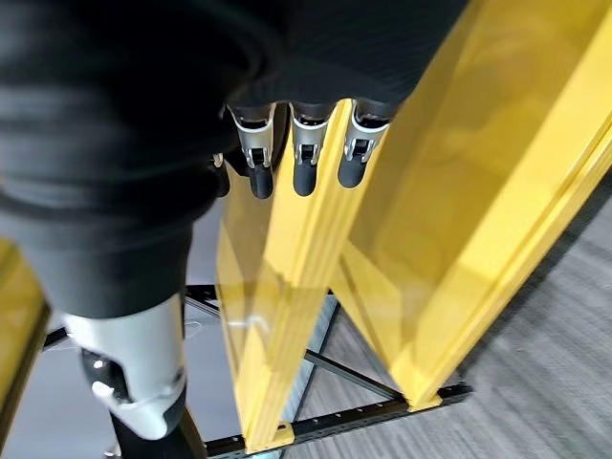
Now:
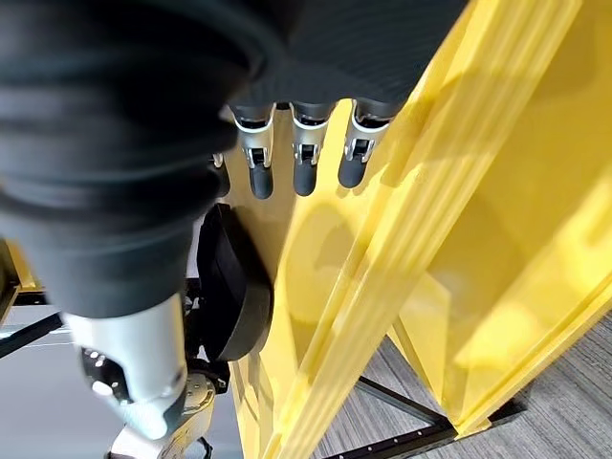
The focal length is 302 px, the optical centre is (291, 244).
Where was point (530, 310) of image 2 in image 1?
[455, 299]
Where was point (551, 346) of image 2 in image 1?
[470, 327]
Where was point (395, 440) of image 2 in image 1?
[359, 409]
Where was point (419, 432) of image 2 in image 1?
[379, 405]
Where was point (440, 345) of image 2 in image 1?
[397, 334]
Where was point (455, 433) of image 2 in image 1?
[409, 406]
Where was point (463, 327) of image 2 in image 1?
[412, 317]
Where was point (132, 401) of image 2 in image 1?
on the gripper
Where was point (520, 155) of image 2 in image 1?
[442, 182]
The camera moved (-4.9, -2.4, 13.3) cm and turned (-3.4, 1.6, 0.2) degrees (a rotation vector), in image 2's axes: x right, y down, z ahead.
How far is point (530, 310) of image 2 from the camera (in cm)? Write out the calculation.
Match in image 1: (455, 299)
Lens distortion: small
With the camera's turn undone = (455, 299) rotated by (3.4, -1.6, -0.2) degrees = (443, 279)
Parallax in x = 443 − 530 = -87 px
Pixels from centre = 443 − 291 = 152 px
Depth = (focal length × move right − pixels from centre × move ahead) ÷ parallax = (302 × (-4.9) − 152 × 13.3) ÷ (-87) = (-1479.8 − 2021.6) ÷ (-87) = -3501.4 ÷ (-87) = 40.2 cm
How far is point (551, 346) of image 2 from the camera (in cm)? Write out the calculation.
Match in image 1: (470, 327)
Lens distortion: small
With the camera's turn undone = (470, 327) rotated by (3.4, -1.6, -0.2) degrees = (457, 306)
Parallax in x = 457 − 551 = -94 px
Pixels from centre = 457 − 291 = 166 px
Depth = (focal length × move right − pixels from centre × move ahead) ÷ parallax = (302 × (-4.9) − 166 × 13.3) ÷ (-94) = (-1479.8 − 2207.8) ÷ (-94) = -3687.6 ÷ (-94) = 39.2 cm
